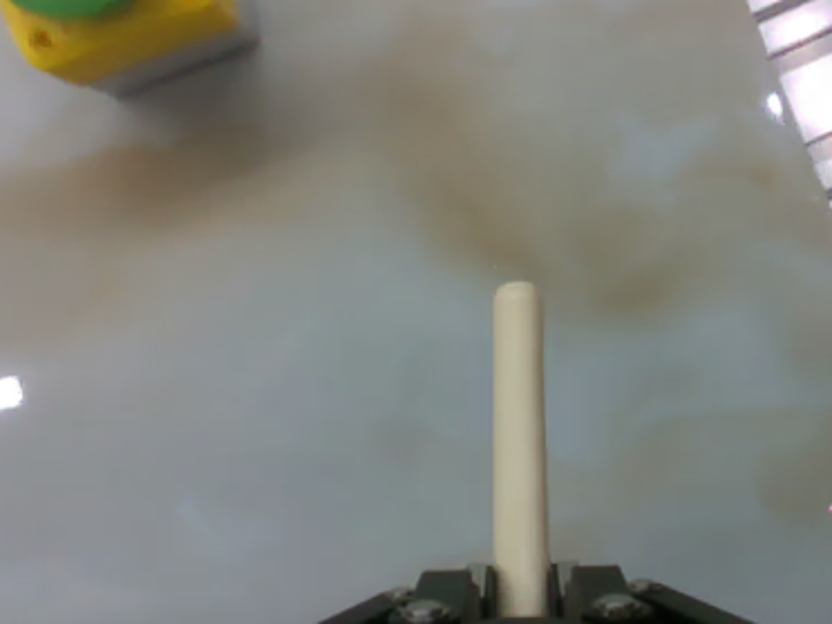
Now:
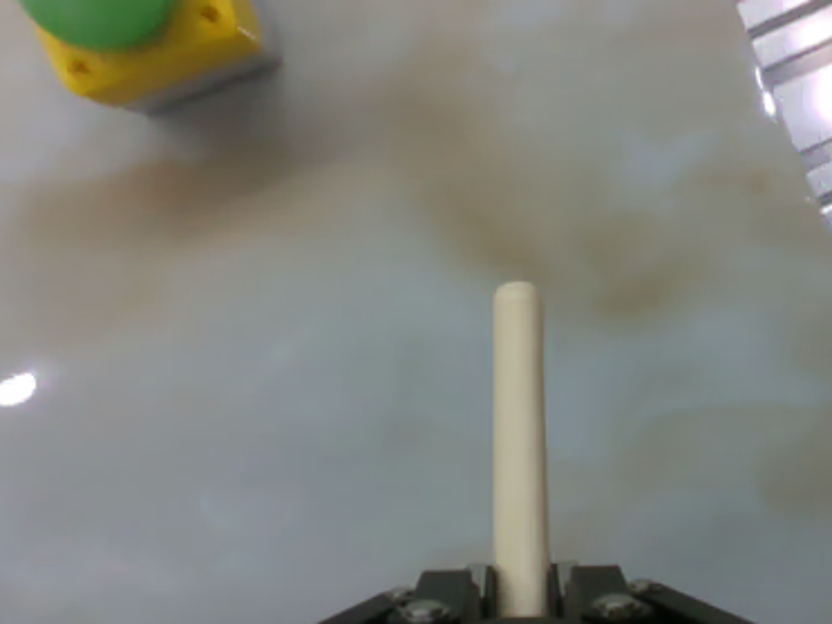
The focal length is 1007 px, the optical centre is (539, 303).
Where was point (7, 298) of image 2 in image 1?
hidden
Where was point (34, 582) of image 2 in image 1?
out of view
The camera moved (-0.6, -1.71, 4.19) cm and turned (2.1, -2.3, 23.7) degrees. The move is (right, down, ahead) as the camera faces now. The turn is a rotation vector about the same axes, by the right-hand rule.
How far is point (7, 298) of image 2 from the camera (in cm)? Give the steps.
Match in image 1: hidden, so can't triangulate
Depth by eye ≈ 42.0 cm
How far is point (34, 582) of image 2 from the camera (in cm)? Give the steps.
Match in image 1: out of view, so can't triangulate
Depth by eye ≈ 42.8 cm
